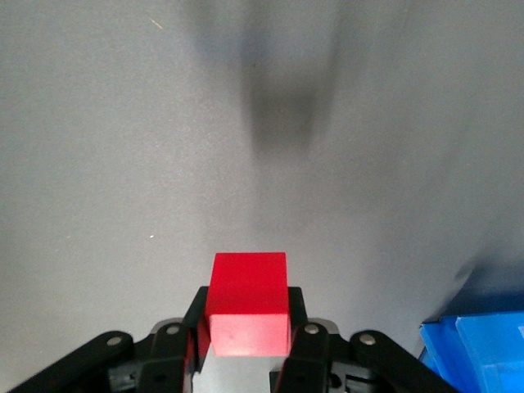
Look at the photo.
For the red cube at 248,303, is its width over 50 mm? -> No
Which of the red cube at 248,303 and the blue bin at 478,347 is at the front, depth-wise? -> The red cube
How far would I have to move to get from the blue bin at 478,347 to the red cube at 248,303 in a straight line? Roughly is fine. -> Around 262 mm
